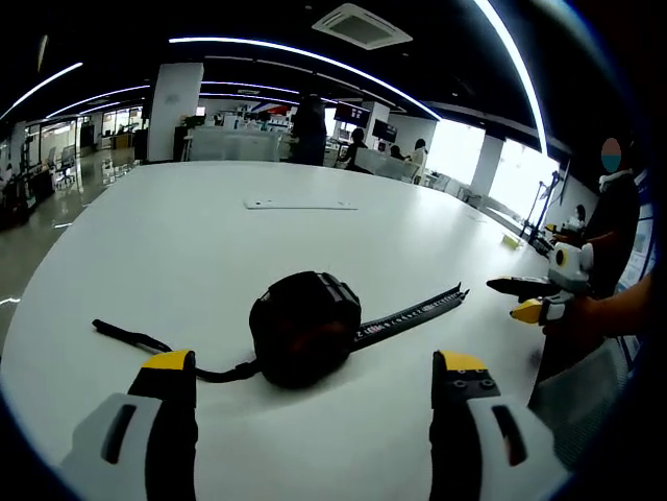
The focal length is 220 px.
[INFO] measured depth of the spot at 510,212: 356.3 centimeters.
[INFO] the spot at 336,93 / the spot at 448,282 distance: 720.3 centimeters.
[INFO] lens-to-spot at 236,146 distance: 91.0 centimeters.
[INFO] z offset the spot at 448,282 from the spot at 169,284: 14.6 centimeters.
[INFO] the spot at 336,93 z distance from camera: 549.5 centimeters.
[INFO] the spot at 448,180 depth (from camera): 463.2 centimeters.
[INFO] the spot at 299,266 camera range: 30.5 centimeters.
